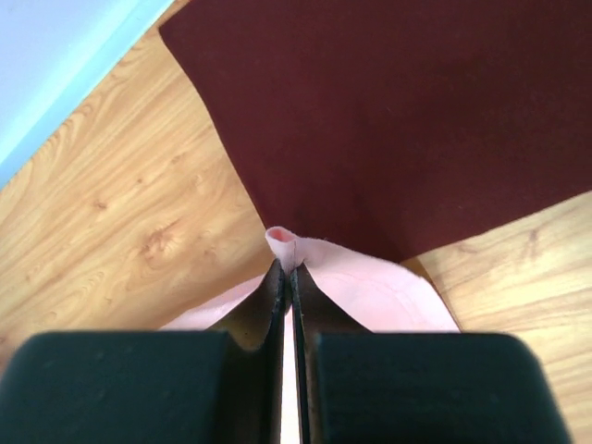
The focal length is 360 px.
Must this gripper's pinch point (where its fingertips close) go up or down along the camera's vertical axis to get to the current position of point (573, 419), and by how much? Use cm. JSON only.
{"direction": "down", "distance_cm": 9.8}

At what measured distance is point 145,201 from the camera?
31.3 cm

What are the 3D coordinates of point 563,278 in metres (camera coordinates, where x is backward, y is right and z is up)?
(-0.202, 0.156, -0.033)

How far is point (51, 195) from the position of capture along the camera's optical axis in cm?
36.0

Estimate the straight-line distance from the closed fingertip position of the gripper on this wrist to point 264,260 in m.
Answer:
0.129

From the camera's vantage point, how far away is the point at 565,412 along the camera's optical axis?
212 mm

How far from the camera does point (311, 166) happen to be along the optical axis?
0.225 metres

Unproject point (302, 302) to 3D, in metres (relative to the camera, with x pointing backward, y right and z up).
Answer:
(-0.097, 0.003, -0.022)

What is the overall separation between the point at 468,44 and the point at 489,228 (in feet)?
0.315

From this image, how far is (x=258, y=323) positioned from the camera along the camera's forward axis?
0.274 feet

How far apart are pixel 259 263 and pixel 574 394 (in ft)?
0.706

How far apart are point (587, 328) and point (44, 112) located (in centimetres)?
46.9

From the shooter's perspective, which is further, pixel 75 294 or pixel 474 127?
pixel 75 294

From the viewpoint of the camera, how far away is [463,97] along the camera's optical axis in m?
0.188

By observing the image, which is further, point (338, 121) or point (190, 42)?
point (190, 42)

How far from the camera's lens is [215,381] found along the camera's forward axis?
32 millimetres

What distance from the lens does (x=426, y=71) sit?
192mm

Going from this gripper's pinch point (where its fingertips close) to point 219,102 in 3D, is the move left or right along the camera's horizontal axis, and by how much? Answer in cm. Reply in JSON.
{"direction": "left", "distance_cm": 4.8}

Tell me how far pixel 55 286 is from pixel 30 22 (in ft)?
0.824

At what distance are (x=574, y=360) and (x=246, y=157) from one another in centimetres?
23.4

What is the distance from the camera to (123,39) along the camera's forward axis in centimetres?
30.2

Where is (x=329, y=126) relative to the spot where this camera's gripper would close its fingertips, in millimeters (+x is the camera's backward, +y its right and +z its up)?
(-68, 24, 77)

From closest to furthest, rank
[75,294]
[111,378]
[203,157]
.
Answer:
1. [111,378]
2. [203,157]
3. [75,294]

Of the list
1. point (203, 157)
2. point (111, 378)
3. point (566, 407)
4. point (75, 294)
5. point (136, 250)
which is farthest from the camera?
point (75, 294)

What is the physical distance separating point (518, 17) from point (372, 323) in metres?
0.191

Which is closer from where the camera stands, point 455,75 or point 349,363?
point 349,363

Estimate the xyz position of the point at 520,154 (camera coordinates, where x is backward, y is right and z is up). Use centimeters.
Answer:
(-18.2, 11.8, 3.4)
